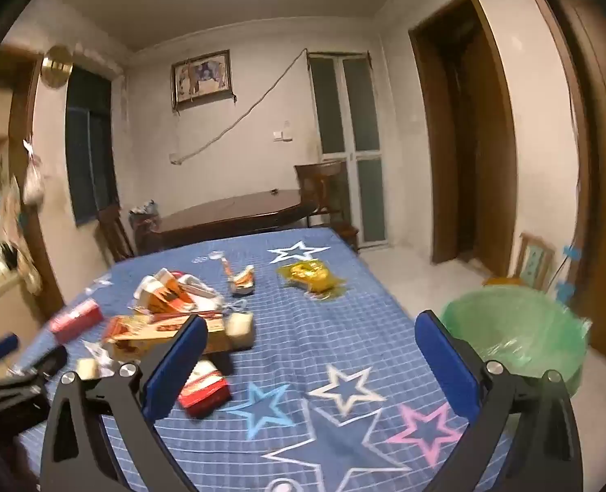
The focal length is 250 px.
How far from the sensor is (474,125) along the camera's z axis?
58.73 inches

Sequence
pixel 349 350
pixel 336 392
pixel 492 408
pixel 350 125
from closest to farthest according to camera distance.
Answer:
pixel 492 408, pixel 336 392, pixel 349 350, pixel 350 125

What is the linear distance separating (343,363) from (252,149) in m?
2.174

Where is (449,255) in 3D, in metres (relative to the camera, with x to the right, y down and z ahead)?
(1.341, 0.090, 2.019)

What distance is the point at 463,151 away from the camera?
66.92 inches

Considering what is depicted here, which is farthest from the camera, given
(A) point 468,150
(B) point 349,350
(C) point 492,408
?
(A) point 468,150

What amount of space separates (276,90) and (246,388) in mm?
2350

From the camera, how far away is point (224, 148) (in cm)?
206.3

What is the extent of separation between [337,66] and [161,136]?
1819 mm

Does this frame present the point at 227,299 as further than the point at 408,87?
No

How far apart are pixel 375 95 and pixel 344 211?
125.5cm

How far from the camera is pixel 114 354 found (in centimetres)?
21.7

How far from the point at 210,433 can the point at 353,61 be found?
278.4 centimetres

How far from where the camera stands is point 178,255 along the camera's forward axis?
23.46 inches

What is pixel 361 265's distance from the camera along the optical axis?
0.460m

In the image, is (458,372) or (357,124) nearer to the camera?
(458,372)

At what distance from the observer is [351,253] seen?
518 mm

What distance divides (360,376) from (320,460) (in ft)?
0.328

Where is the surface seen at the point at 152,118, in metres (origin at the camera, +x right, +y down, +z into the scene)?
(-1.453, -1.216, 1.852)

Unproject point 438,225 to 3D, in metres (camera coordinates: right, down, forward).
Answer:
(1.161, -0.180, 1.927)

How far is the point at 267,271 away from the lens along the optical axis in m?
0.467

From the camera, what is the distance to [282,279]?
1.423 feet

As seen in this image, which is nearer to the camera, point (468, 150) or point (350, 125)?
point (468, 150)
